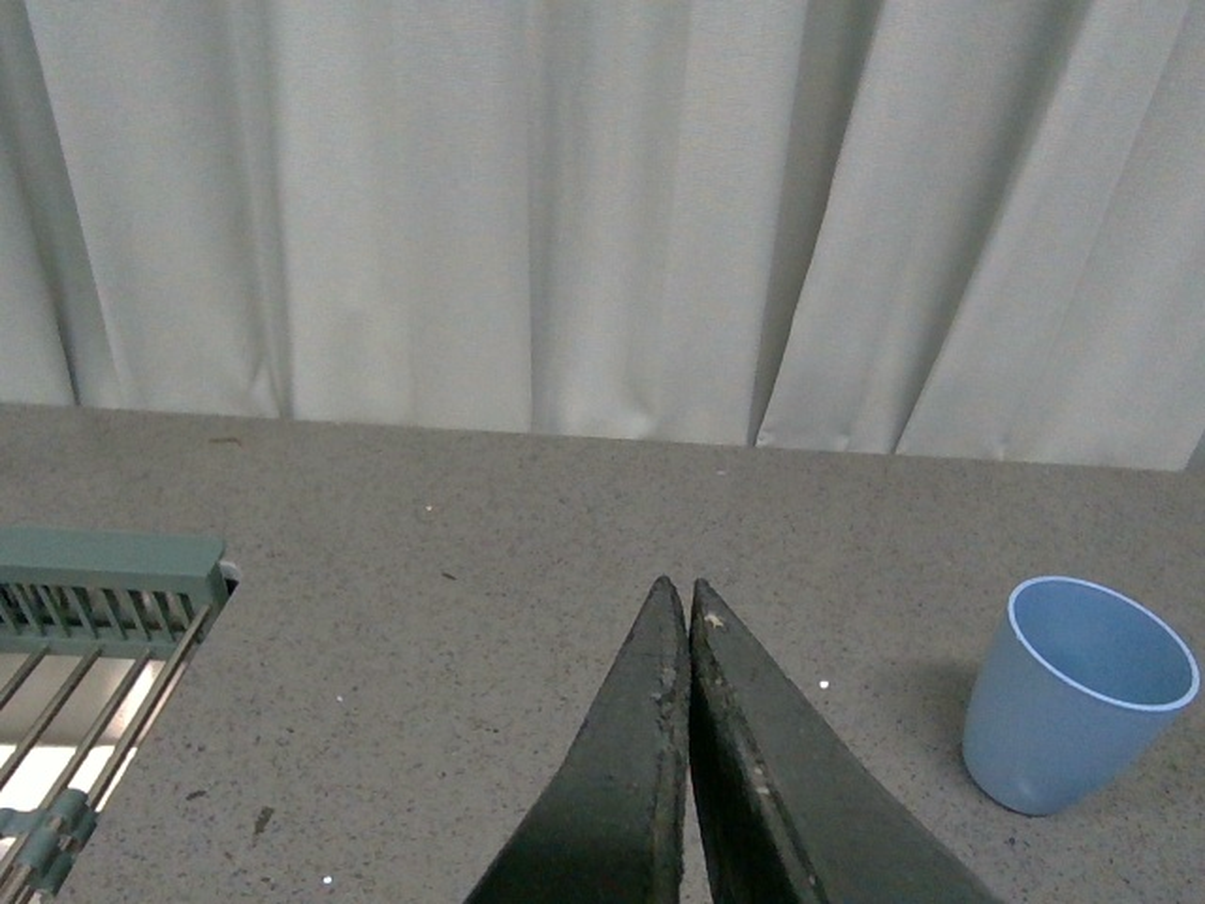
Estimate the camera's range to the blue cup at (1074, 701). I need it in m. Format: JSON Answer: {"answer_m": 0.325}
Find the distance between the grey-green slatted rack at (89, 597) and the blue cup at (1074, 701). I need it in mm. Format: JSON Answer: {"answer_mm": 557}
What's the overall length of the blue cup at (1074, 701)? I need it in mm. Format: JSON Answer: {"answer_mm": 118}
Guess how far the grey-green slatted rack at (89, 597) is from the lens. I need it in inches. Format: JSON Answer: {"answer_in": 18.8}
